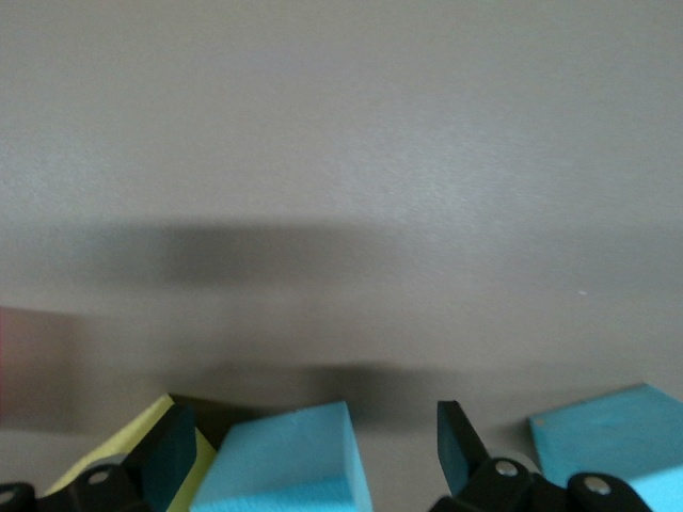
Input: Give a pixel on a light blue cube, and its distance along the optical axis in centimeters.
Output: (x=286, y=470), 15.3 centimeters
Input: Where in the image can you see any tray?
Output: I can't tell, because I don't see any tray.
